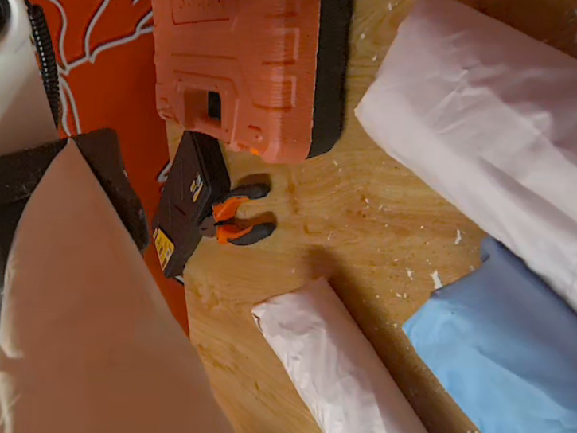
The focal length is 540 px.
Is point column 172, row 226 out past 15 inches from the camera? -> Yes
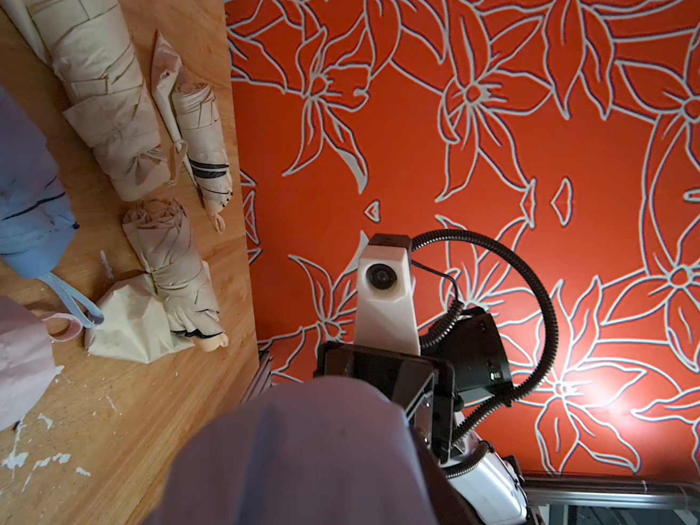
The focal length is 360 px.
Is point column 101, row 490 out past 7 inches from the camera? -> Yes
